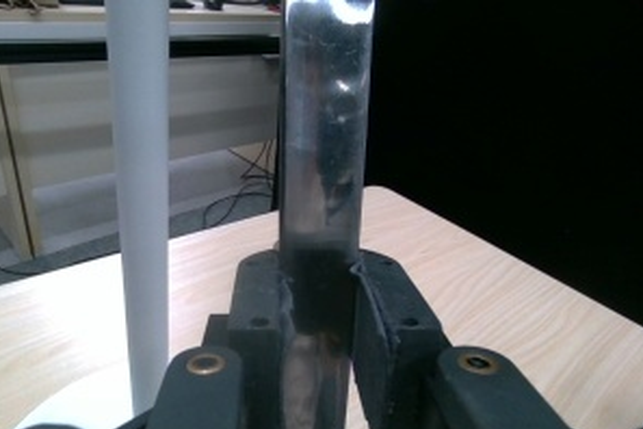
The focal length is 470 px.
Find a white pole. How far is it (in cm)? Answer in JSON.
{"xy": [130, 102], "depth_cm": 15.5}
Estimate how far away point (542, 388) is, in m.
0.417
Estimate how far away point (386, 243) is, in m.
0.589
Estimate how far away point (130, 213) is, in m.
0.177
